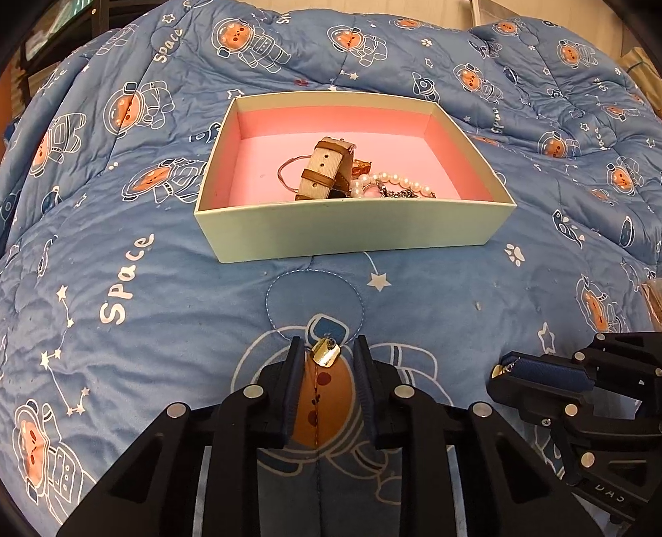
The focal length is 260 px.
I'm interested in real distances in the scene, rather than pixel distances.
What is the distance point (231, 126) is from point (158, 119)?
180 millimetres

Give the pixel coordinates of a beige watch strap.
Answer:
(325, 170)

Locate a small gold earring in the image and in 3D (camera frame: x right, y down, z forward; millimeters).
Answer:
(326,352), at (-2, 41, 120)

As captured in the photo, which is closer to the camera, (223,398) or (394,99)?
(223,398)

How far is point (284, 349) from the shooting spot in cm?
11.9

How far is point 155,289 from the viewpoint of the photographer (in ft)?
0.42

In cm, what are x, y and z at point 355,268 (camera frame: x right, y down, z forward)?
(1.5, 0.0, 15.5)

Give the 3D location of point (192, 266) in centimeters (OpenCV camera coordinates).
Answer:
(-8.5, -0.2, 14.3)

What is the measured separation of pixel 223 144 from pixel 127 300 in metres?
0.12

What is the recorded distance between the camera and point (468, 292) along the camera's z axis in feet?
0.47

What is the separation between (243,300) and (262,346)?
29 mm

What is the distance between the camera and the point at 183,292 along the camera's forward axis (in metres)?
0.13

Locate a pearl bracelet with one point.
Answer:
[399,181]

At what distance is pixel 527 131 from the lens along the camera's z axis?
0.33m

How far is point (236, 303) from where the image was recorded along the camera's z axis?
0.433 feet

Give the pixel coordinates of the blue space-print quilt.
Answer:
(121, 246)

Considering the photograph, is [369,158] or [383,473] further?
[369,158]

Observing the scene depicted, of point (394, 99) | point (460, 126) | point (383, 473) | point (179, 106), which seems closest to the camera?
point (383, 473)

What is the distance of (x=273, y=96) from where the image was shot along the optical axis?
19.2 cm

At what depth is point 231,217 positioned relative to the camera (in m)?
0.12

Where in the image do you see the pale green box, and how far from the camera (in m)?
[353,231], 0.145 m

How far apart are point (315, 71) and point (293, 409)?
447 millimetres
